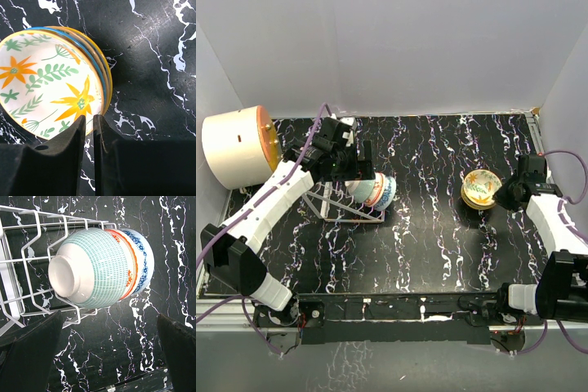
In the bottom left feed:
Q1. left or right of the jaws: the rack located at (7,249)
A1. left

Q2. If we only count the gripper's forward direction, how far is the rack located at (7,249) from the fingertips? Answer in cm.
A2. 15.4

